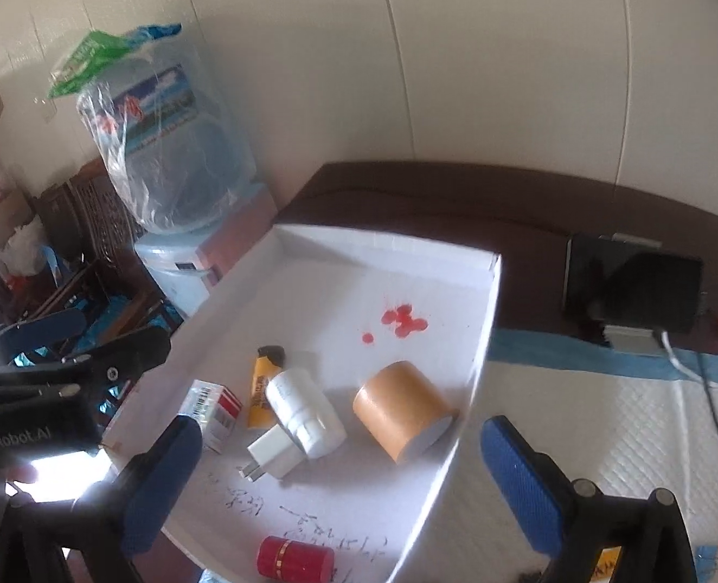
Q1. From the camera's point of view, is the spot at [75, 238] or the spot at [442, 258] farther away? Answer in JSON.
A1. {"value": "spot at [75, 238]"}

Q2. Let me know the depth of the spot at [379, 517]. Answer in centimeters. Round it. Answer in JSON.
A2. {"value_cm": 17}

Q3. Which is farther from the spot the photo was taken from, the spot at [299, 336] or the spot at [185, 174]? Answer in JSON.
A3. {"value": "spot at [185, 174]"}

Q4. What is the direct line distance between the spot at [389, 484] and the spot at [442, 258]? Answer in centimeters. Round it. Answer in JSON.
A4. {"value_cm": 20}

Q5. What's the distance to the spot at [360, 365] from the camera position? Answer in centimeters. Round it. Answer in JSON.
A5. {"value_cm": 26}

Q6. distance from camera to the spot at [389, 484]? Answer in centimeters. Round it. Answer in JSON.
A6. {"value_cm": 19}

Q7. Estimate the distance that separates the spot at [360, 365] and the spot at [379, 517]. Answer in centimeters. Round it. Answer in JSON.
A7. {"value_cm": 12}

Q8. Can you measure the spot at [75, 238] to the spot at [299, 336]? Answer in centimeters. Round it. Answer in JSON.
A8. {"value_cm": 140}

